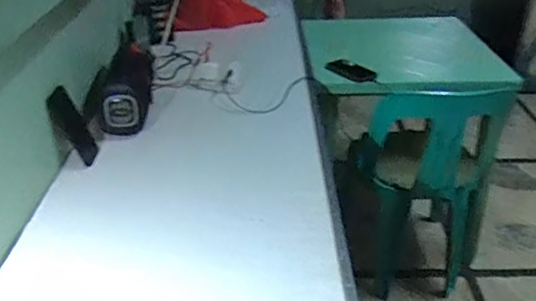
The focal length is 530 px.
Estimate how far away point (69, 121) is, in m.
1.141
